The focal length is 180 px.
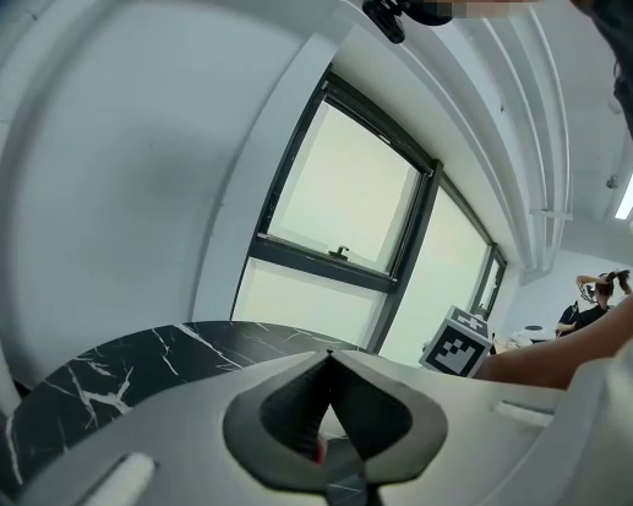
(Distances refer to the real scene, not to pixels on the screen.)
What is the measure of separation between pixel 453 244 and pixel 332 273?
1.25 meters

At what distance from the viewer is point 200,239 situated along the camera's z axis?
0.40 meters

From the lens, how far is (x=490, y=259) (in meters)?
1.79

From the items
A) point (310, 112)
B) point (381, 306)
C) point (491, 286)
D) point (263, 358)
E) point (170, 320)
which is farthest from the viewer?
point (491, 286)

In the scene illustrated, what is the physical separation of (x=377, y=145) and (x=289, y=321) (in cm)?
106.6

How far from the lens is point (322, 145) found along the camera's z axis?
0.82 m

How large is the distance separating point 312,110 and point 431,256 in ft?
4.10

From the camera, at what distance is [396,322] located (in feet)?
4.05

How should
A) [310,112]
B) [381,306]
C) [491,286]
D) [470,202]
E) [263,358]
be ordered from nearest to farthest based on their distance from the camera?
[263,358] < [310,112] < [381,306] < [470,202] < [491,286]

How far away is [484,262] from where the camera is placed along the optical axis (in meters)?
1.82

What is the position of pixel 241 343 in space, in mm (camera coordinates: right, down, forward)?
(-168, 200, 370)

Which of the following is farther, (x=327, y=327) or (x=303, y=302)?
(x=327, y=327)

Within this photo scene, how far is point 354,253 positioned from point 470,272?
1660mm

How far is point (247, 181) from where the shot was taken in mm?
408

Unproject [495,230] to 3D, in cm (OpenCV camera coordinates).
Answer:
(191.2, -26.1, 148.4)

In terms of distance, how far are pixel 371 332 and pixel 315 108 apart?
1283mm

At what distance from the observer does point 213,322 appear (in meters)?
0.40

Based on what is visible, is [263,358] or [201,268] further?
[201,268]

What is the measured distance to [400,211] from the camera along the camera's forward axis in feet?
3.56

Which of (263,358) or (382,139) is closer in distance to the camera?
(263,358)

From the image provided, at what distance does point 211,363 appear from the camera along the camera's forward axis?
10.92 inches

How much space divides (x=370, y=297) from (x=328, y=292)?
0.30m

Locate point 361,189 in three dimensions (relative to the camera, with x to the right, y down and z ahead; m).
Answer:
(0.239, -0.343, 0.943)
